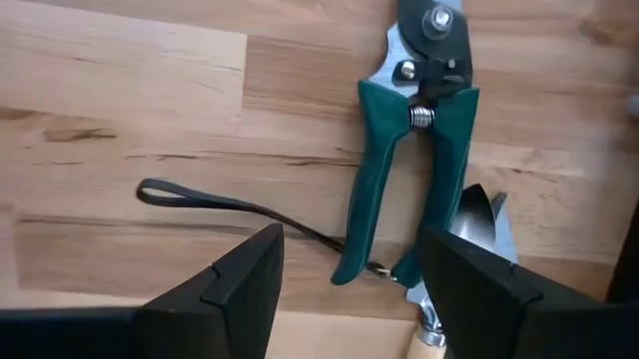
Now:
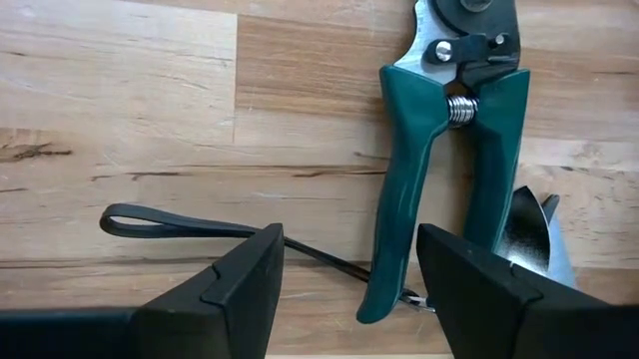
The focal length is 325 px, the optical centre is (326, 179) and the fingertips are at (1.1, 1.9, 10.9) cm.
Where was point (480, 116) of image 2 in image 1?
[437, 124]
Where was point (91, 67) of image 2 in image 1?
[131, 71]
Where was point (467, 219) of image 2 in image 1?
[425, 207]
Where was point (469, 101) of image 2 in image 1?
[428, 111]
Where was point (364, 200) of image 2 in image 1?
[342, 187]
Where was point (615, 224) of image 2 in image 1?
[558, 221]
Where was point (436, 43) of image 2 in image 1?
[402, 63]
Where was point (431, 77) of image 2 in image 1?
[397, 90]
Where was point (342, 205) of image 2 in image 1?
[324, 190]
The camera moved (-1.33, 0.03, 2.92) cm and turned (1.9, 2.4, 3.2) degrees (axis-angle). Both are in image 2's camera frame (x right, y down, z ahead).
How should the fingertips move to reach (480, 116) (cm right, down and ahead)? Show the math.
Match in image 1: (437, 124)
Lens distortion: small
Without the rotation = (437, 124) rotated by (-1.9, -2.4, -3.2) degrees = (419, 130)
Disparity in x = 419 − 480 = -61 px
Pixels from centre = 419 − 326 = 93 px
Depth = (focal length × move right − pixels from centre × move ahead) / disparity = (325 × (-1.33) − 93 × 2.92) / (-61) = (-432.25 − 271.56) / (-61) = -703.81 / (-61) = 11.5 cm
Right of the camera = (x − centre x) × depth / focal length = (480 − 326) × 11.5 / 325 = 5.4 cm
Down from the camera = (y − centre y) × depth / focal length = (116 − 179) × 11.5 / 325 = -2.2 cm
From the fingertips = (right, down, depth) − fingertips = (5.4, -2.2, 11.5) − (1.1, 1.9, 10.9) = (4.3, -4.1, 0.6) cm
Is that point where the fingertips would close? no
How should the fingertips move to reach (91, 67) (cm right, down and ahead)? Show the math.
Match in image 1: (131, 71)
Lens distortion: small
Without the rotation = (131, 71) rotated by (-1.9, -2.4, -3.2) degrees = (108, 92)
Disparity in y = 92 − 67 = 25 px
Pixels from centre = 92 − 179 = -87 px
Depth = (focal length × move down − pixels from centre × move ahead) / disparity = (325 × 0.03 − (-87) × 2.92) / 25 = (9.75 − (-254.04)) / 25 = 263.79 / 25 = 10.6 cm
Right of the camera = (x − centre x) × depth / focal length = (91 − 326) × 10.6 / 325 = -7.7 cm
Down from the camera = (y − centre y) × depth / focal length = (67 − 179) × 10.6 / 325 = -3.7 cm
From the fingertips = (right, down, depth) − fingertips = (-7.7, -3.7, 10.6) − (1.1, 1.9, 10.9) = (-8.8, -5.6, -0.3) cm
Is that point where the fingertips would close? no
